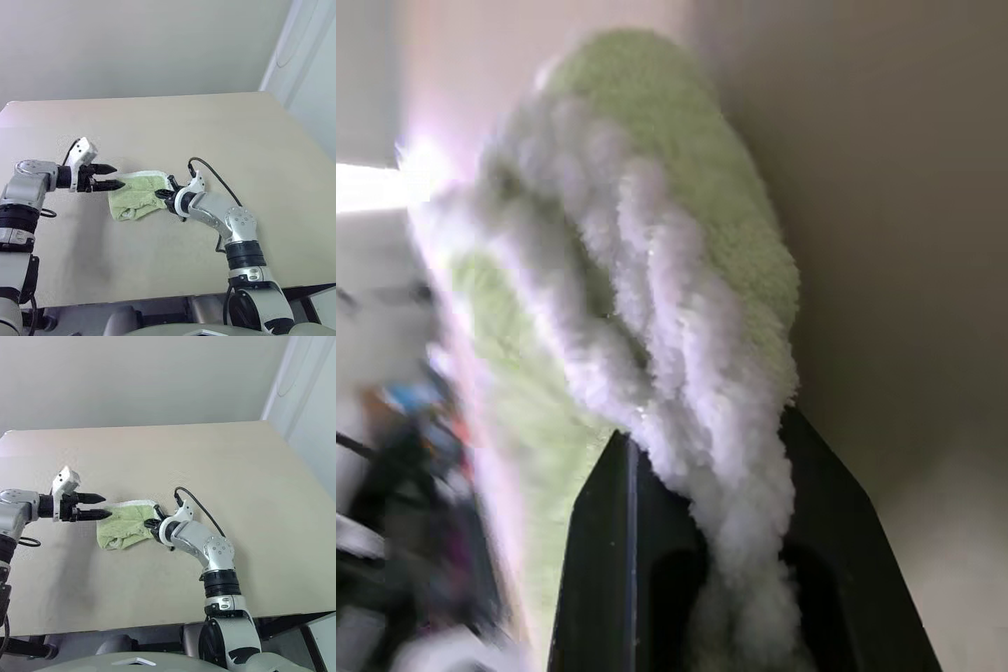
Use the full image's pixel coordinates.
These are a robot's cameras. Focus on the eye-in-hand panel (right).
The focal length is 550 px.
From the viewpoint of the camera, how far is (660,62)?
0.09 m

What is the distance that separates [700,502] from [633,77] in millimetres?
63

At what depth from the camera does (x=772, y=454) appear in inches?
2.43

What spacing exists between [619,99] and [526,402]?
2.32 inches

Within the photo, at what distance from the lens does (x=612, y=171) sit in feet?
0.24

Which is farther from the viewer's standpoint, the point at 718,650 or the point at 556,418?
the point at 556,418

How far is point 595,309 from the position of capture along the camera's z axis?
7.1 centimetres

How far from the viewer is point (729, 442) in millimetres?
60

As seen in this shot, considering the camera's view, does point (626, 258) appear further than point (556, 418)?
No

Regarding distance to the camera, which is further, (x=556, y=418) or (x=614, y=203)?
(x=556, y=418)

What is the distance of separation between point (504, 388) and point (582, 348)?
0.158 feet

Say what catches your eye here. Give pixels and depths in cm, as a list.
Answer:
- white hem [683, 336]: 6.3 cm

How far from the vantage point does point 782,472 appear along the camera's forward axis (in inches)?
2.42

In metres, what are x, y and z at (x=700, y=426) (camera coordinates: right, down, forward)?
(0.003, 0.010, 0.062)

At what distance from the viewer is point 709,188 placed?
7.4 cm

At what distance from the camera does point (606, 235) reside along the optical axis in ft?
0.23

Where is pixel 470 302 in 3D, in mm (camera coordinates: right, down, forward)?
(-38, -6, 102)

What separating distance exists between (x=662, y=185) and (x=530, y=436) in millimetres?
64
